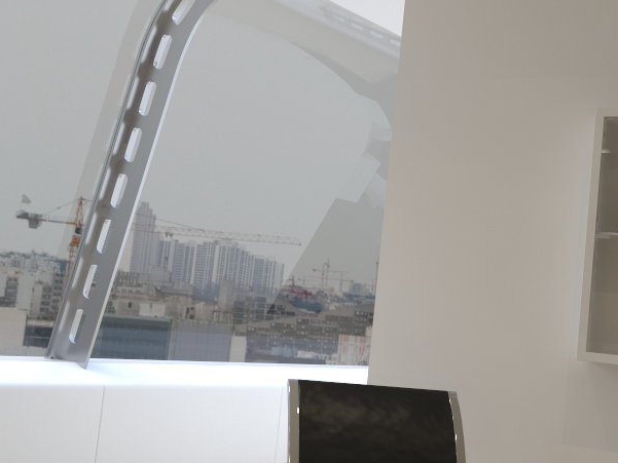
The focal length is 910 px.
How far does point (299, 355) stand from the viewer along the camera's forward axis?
24.8ft

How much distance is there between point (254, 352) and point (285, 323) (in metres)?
0.35

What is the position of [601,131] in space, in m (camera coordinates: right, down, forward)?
(1.06, -0.36, 3.25)

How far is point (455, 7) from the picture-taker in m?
3.78

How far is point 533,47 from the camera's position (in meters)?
3.59

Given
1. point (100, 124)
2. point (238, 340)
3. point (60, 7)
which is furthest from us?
point (238, 340)

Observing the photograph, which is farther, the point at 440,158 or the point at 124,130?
the point at 124,130

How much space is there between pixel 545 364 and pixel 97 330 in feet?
10.3

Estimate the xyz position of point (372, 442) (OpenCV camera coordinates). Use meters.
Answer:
(0.22, 0.72, 3.10)

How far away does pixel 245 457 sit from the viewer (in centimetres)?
642

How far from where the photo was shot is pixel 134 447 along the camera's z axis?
18.8 feet

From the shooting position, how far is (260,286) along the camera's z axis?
6.99 m

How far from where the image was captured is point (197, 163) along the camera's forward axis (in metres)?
6.21

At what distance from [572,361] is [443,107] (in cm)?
116

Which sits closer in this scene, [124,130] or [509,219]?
[509,219]

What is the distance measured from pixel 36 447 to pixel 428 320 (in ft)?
8.81

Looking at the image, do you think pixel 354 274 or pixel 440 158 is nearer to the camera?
pixel 440 158

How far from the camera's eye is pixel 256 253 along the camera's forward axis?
6846mm

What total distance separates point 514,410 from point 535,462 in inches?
8.1

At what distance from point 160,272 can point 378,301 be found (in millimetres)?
2816

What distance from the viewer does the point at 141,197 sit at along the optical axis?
598 centimetres

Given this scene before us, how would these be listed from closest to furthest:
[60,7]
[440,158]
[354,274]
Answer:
1. [440,158]
2. [60,7]
3. [354,274]

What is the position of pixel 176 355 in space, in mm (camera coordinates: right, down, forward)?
(-942, 889, 6612)
